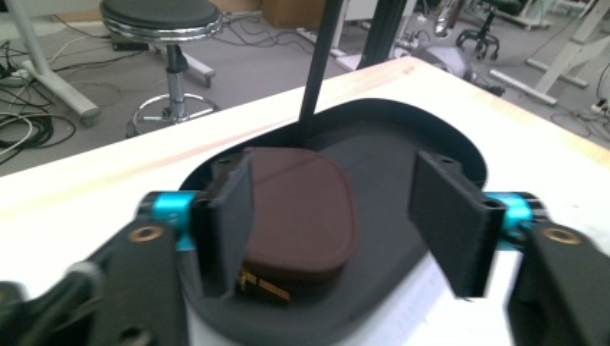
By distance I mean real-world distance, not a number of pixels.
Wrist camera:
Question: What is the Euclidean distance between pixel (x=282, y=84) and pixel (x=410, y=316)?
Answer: 167.6 cm

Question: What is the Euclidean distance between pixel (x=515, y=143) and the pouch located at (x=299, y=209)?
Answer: 33.0 cm

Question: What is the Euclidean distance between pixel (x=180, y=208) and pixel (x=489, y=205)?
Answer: 7.7 cm

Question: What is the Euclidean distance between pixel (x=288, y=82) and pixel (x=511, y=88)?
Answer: 173.6 cm

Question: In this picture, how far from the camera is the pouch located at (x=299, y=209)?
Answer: 21.4 cm

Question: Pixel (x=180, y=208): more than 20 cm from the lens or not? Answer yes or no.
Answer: no

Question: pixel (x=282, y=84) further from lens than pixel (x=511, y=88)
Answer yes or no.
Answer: no

